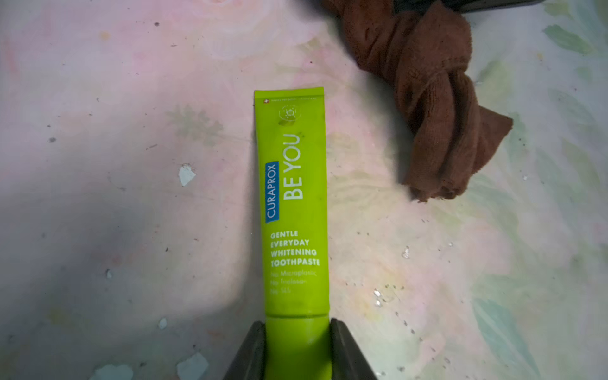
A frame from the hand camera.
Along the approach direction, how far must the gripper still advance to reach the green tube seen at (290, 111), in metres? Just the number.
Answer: 0.070
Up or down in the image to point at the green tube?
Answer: up
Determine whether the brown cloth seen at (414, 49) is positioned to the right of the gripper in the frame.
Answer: yes
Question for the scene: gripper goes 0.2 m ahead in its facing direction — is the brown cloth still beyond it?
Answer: no
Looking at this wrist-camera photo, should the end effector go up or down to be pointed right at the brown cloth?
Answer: up
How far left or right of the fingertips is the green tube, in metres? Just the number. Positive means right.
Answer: -0.005
